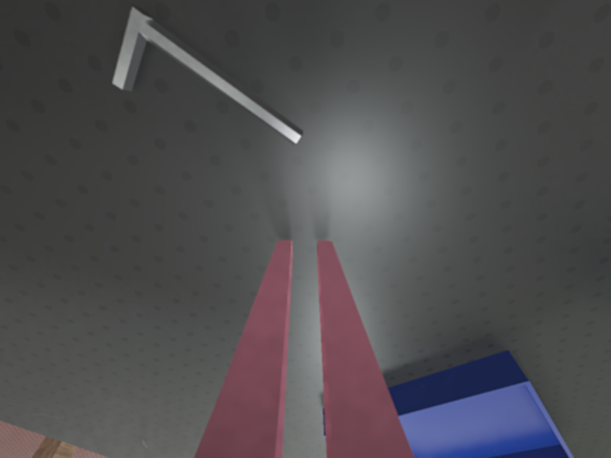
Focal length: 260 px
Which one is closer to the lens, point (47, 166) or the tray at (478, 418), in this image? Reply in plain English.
Looks like point (47, 166).
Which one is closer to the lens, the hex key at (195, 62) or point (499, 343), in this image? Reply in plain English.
Looks like the hex key at (195, 62).
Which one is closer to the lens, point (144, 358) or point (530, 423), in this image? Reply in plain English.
Looks like point (144, 358).
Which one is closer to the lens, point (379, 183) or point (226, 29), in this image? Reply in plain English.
Looks like point (226, 29).
